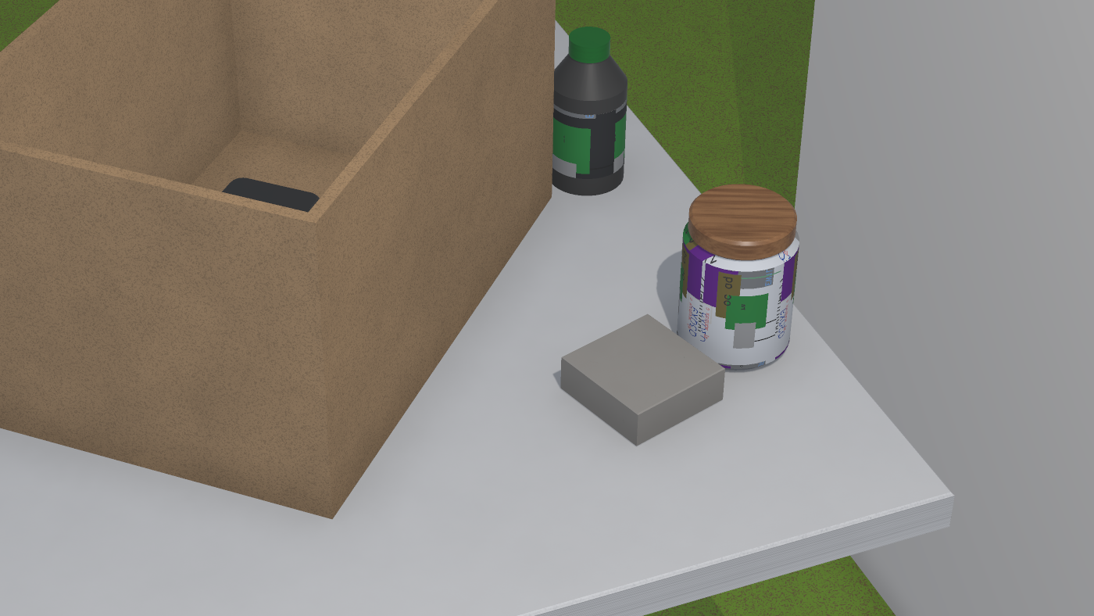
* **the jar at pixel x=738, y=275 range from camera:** 1.4m.
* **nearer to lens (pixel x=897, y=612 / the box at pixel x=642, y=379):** The box at pixel x=642, y=379.
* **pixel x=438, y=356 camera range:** 1.5m.
